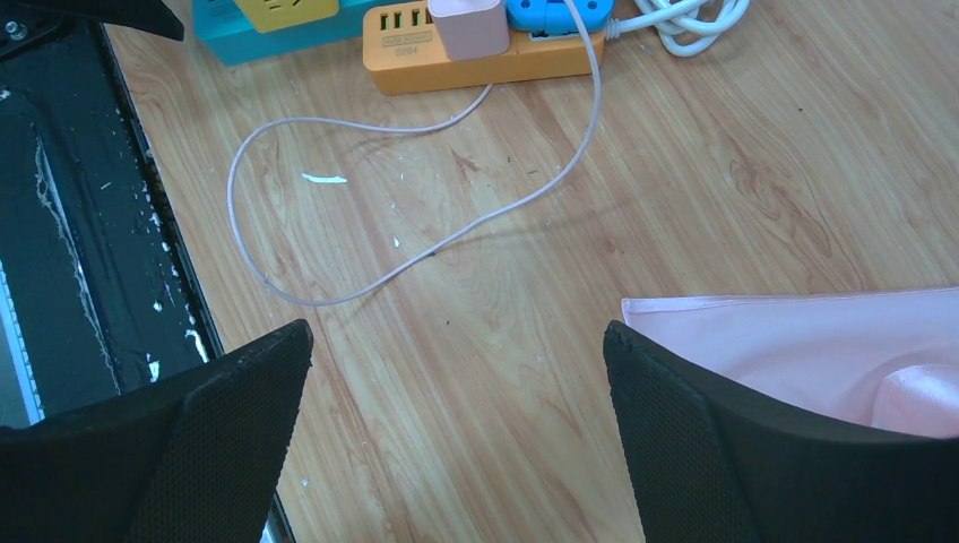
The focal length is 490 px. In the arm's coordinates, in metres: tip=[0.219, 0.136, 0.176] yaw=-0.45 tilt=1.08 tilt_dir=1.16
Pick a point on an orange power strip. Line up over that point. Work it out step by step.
Orange power strip: pixel (407, 62)
Going straight down, the gripper lands at: (481, 353)
Gap right in the image ≈ -0.048 m
Gap up in the image ≈ 0.186 m
Image right, in the arm's axes = (cos(yaw), sin(yaw)) = (cos(-0.45), sin(-0.45)) = (0.900, -0.435)
Image up, in the arm's axes = (-sin(yaw), cos(yaw)) = (0.435, 0.900)
Move = gap right · image right + gap up · image up = -0.048 · (0.900, -0.435) + 0.186 · (0.435, 0.900) = (0.038, 0.188) m
New position = tip + move = (0.219, 0.136) + (0.038, 0.188) = (0.257, 0.324) m
Length of the move = √(0.038² + 0.188²) = 0.192 m
Lined up before moving (within 0.02 m)? 0.192 ≥ 0.02, so no
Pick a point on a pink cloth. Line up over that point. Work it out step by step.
Pink cloth: pixel (850, 355)
Going straight down, the gripper lands at: (481, 353)
Gap right in the image ≈ 0.217 m
Gap up in the image ≈ -0.002 m
Image right, in the arm's axes = (cos(yaw), sin(yaw)) = (cos(-0.45), sin(-0.45)) = (0.900, -0.435)
Image up, in the arm's axes = (-sin(yaw), cos(yaw)) = (0.435, 0.900)
Move = gap right · image right + gap up · image up = 0.217 · (0.900, -0.435) + (-0.002) · (0.435, 0.900) = (0.194, -0.096) m
New position = tip + move = (0.219, 0.136) + (0.194, -0.096) = (0.413, 0.040) m
Length of the move = √(0.194² + (-0.096)²) = 0.216 m
Lined up before moving (within 0.02 m)? 0.216 ≥ 0.02, so no
